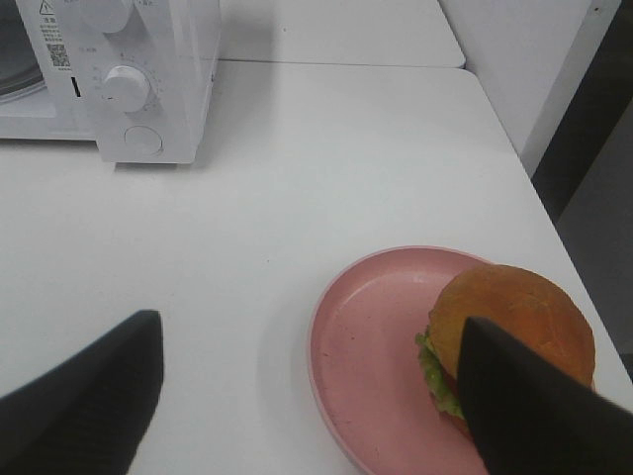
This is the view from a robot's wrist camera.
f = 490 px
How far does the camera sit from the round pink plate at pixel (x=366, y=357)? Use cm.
36.5 centimetres
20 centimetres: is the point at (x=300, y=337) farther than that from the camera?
yes
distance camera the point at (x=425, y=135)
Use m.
0.585 metres
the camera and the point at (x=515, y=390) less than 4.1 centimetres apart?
no
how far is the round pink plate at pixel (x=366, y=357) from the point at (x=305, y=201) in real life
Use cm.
18.4 centimetres
